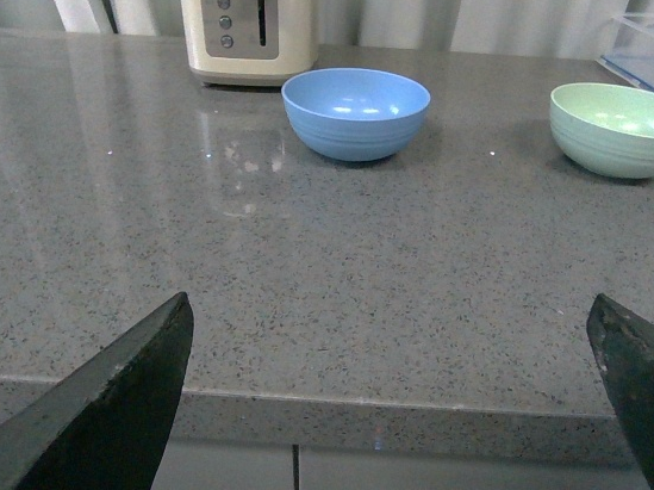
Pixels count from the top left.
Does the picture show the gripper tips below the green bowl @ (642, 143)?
Yes.

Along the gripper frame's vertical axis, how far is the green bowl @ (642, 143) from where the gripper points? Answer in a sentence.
It's 71 mm down in the gripper's frame.

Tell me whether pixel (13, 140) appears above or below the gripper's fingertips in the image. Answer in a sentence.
In the image, pixel (13, 140) is above the gripper's fingertips.

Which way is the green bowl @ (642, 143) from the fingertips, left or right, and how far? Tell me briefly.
229 mm right or so.

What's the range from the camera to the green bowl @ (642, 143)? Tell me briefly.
About 372 mm from the camera.

